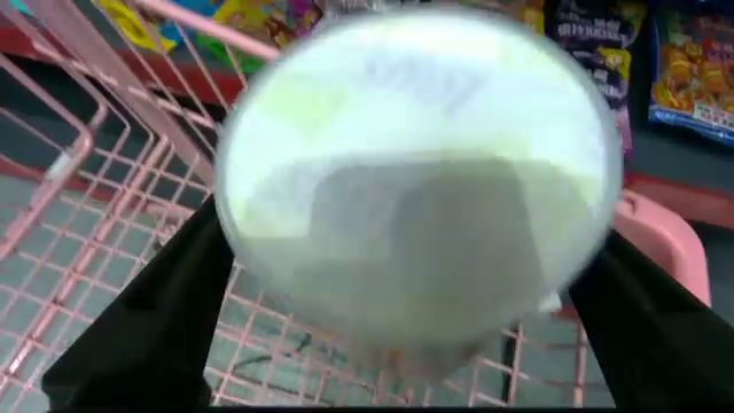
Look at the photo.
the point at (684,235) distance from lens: 14.8 cm
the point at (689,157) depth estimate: 41.9 cm
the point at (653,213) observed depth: 14.9 cm
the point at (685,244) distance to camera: 14.5 cm
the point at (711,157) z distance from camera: 42.0 cm
